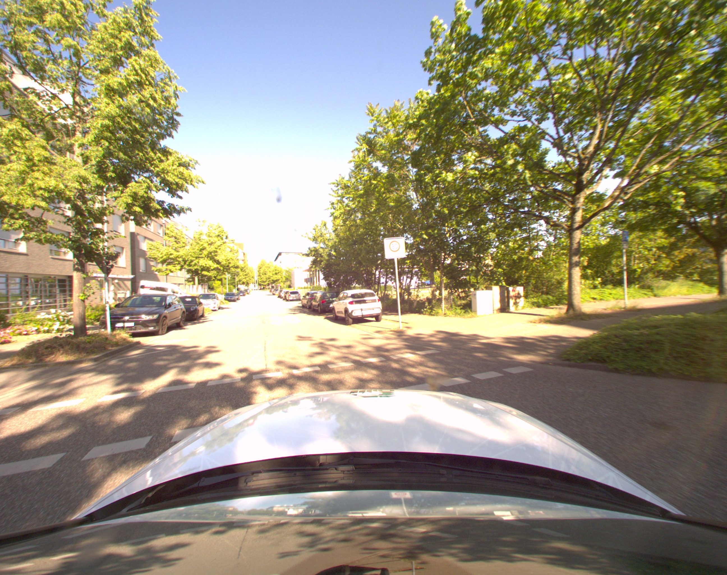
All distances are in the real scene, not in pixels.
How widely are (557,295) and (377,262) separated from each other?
11.2m

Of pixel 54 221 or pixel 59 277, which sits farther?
pixel 59 277

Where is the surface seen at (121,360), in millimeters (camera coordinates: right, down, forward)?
(-5848, 1750, 6450)

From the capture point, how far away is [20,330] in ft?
33.6

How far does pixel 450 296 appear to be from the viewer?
14295mm

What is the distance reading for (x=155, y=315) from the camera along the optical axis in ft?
34.0

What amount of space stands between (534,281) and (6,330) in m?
21.9

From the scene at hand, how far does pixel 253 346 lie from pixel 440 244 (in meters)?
8.37

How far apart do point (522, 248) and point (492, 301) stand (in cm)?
383

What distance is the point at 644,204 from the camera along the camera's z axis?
1447 centimetres

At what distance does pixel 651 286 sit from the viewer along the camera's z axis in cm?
1592

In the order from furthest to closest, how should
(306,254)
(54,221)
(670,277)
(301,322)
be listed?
1. (306,254)
2. (670,277)
3. (301,322)
4. (54,221)

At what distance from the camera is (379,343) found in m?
7.41

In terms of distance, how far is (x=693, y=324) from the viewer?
4.77 meters

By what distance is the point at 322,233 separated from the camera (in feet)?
102

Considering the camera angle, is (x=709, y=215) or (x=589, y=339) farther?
(x=709, y=215)

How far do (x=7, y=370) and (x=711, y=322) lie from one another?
13615mm

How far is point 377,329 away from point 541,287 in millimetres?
9247

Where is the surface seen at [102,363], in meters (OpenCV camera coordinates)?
(-6.22, 1.78, 6.37)

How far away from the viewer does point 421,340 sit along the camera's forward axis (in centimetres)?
749

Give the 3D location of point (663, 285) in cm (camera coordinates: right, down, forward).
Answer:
(1815, -4, 1675)

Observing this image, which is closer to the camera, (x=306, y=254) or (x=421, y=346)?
(x=421, y=346)

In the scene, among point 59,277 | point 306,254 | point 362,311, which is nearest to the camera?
point 362,311
